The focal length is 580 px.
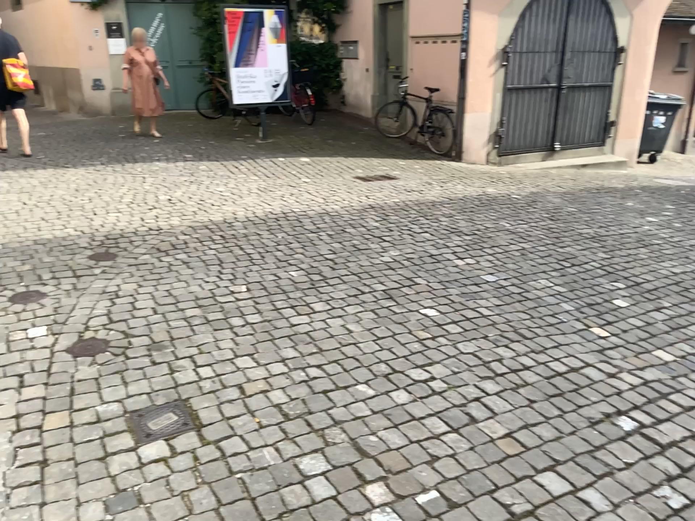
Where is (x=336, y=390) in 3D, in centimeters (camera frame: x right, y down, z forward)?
(-2, 57, 252)

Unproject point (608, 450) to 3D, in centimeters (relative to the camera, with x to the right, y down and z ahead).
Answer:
(102, 73, 222)

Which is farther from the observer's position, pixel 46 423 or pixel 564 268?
pixel 564 268

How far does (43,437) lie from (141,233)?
8.62 feet

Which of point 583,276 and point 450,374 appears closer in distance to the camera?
point 450,374

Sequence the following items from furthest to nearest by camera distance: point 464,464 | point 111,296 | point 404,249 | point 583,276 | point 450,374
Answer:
point 404,249 > point 583,276 > point 111,296 > point 450,374 > point 464,464

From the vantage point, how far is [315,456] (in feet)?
6.87

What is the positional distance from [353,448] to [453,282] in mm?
1955

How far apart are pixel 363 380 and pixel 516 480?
813mm

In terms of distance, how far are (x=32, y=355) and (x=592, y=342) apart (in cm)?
285

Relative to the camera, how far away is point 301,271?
12.9 ft

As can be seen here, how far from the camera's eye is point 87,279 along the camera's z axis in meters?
3.66

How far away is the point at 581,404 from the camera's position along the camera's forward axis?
2518mm

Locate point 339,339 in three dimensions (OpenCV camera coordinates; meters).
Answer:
(-0.01, 0.41, 3.00)

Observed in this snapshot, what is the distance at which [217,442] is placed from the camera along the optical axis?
2150 mm

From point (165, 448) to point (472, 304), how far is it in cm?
207

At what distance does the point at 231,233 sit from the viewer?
466 centimetres

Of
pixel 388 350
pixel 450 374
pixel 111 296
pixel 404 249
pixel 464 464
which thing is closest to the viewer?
pixel 464 464

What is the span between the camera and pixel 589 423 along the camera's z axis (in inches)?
93.8

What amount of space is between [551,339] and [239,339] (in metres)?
1.67

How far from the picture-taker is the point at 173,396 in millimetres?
2441

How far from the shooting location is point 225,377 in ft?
8.49

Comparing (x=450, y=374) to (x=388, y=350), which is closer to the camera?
(x=450, y=374)
